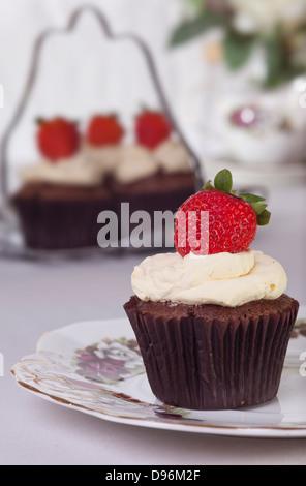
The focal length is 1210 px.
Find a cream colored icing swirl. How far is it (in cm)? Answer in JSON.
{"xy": [210, 279], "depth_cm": 48.1}
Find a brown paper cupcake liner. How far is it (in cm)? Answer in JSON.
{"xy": [213, 356], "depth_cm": 48.2}
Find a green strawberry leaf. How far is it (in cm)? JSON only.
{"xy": [246, 196], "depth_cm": 49.1}
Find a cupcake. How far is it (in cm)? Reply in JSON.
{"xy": [213, 306], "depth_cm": 48.1}
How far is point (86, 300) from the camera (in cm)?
66.8
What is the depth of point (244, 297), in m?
0.479
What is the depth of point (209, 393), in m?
0.481
